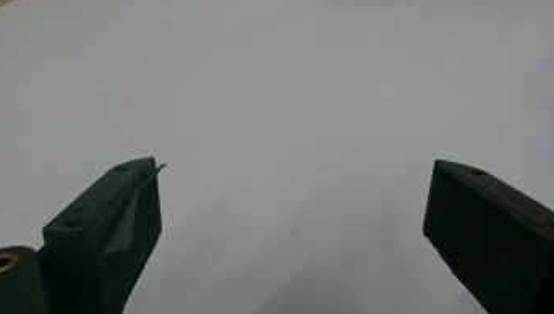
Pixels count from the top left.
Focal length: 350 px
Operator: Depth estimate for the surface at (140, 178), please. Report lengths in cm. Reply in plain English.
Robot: The surface at (140, 178) sits 8.7 centimetres from the camera.
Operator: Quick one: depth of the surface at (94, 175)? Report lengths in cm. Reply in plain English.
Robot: From where the picture was taken, the surface at (94, 175) is about 17.9 centimetres away.
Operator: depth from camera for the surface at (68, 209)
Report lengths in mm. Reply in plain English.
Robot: Seen from the camera, the surface at (68, 209) lies at a depth of 71 millimetres.
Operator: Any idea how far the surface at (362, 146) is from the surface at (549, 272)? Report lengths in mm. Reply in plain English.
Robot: The surface at (549, 272) lies at a distance from the surface at (362, 146) of about 111 millimetres.
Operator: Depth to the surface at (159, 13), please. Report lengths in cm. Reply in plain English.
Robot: The distance from the camera to the surface at (159, 13) is 27.4 centimetres.
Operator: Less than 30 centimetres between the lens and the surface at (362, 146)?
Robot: yes
